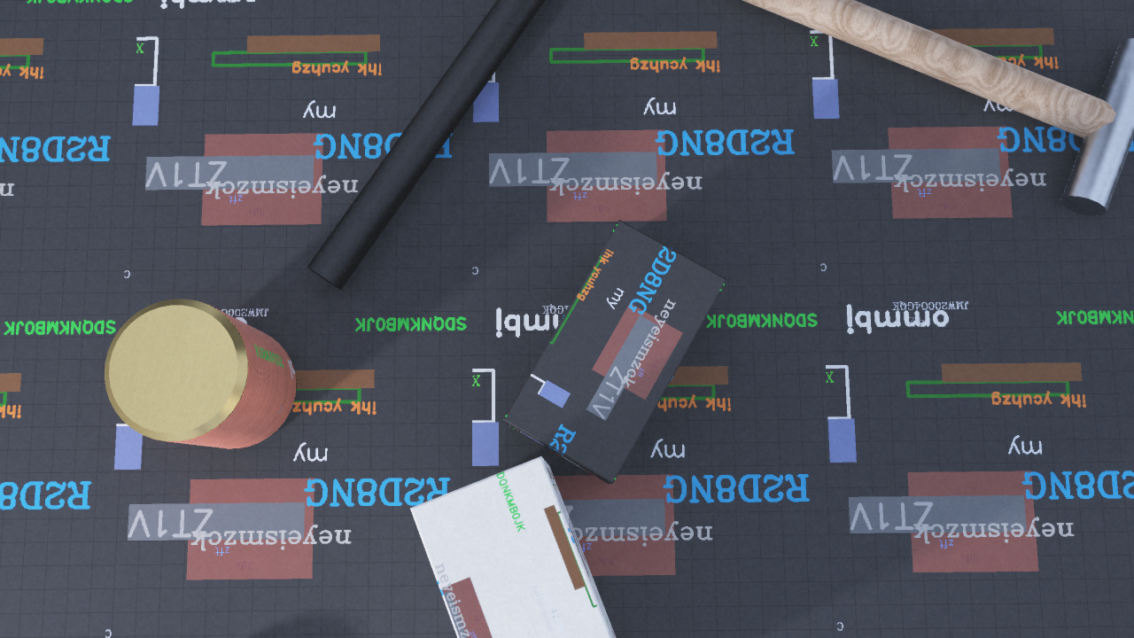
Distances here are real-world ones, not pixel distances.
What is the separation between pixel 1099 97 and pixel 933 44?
11.1cm

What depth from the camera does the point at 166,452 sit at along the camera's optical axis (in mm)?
663

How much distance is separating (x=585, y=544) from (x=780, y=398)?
0.148m

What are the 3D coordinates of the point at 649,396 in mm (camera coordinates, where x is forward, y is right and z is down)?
(593, 45, 42)

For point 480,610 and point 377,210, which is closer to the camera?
point 480,610

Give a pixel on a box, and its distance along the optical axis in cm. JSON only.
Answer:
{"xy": [615, 352], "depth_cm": 59.7}

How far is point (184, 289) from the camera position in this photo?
0.678 m

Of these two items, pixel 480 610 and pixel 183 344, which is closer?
pixel 480 610

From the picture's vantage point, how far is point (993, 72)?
0.673 m

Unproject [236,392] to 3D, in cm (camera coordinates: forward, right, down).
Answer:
(56.0, -16.9, 3.8)

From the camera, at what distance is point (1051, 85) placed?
26.46 inches

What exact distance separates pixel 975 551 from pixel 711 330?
8.04 inches

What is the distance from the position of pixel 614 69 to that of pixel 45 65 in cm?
36.4

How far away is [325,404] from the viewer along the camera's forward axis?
667mm

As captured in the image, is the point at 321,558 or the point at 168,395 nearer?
the point at 168,395

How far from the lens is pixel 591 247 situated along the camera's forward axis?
682 millimetres

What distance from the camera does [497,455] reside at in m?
0.663

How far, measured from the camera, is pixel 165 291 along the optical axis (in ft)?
2.225
